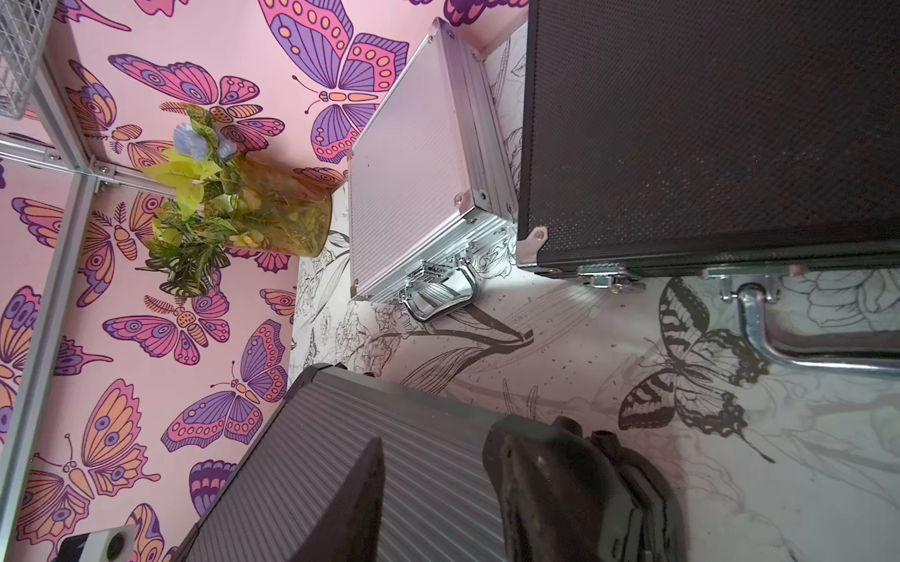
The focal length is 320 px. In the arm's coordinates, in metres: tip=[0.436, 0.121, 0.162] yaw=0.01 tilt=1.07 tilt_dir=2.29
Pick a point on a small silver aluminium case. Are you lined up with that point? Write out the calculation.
Small silver aluminium case: at (432, 194)
Going straight down, the gripper lands at: (637, 414)
Error right in the image ≈ -0.115 m
Error up in the image ≈ 0.159 m
Image right, in the arm's axes = (cos(yaw), sin(yaw)) = (cos(0.01), sin(0.01)) = (1.000, 0.010)
Image up, in the arm's axes = (-sin(yaw), cos(yaw)) = (-0.010, 1.000)
Move = error right × image right + error up × image up = -0.115 × (1.000, 0.010) + 0.159 × (-0.010, 1.000) = (-0.117, 0.158) m
Goal = tip + move = (0.436, 0.121) + (-0.117, 0.158) = (0.319, 0.279) m
Distance to move = √((-0.117)² + 0.158²) = 0.197 m
Lined up (within 0.02 m)? 0.197 ≥ 0.02, so no
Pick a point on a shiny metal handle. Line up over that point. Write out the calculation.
Shiny metal handle: at (464, 299)
Going straight down, the gripper lands at: (637, 414)
Error right in the image ≈ -0.138 m
Error up in the image ≈ 0.083 m
Image right, in the arm's axes = (cos(yaw), sin(yaw)) = (cos(0.01), sin(0.01)) = (1.000, 0.010)
Image up, in the arm's axes = (-sin(yaw), cos(yaw)) = (-0.010, 1.000)
Move = error right × image right + error up × image up = -0.138 × (1.000, 0.010) + 0.083 × (-0.010, 1.000) = (-0.139, 0.082) m
Goal = tip + move = (0.436, 0.121) + (-0.139, 0.082) = (0.297, 0.203) m
Distance to move = √((-0.139)² + 0.082²) = 0.161 m
Already lined up (within 0.02 m)? 0.161 ≥ 0.02, so no
